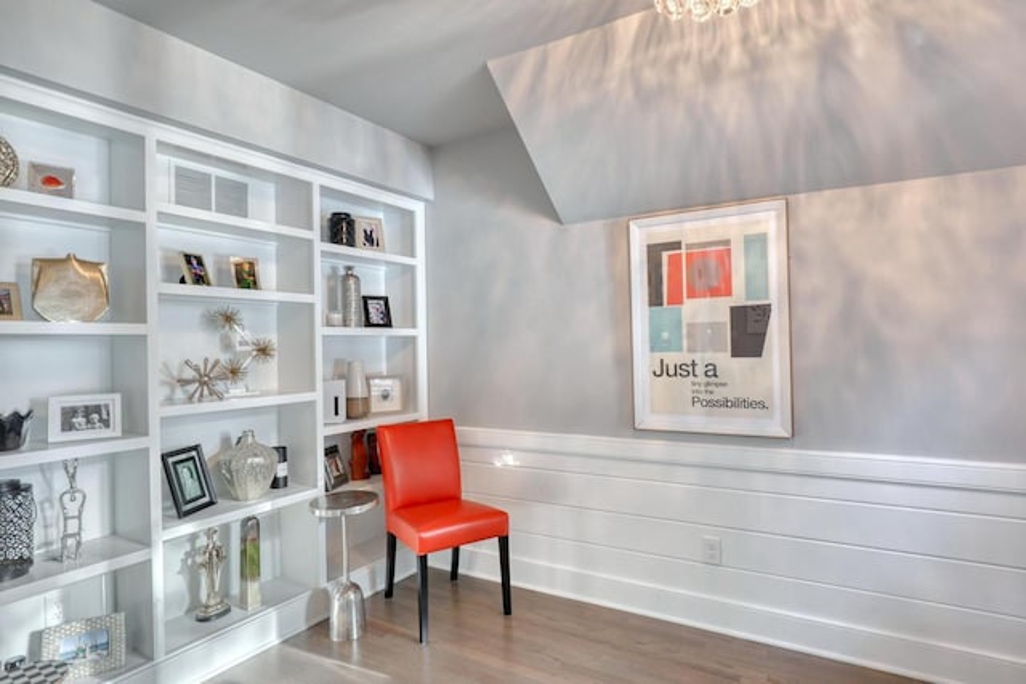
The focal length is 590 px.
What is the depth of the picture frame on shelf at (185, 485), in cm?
246.7
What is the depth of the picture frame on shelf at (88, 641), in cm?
209.2
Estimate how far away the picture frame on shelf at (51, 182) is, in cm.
207.8
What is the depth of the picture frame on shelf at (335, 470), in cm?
323.4
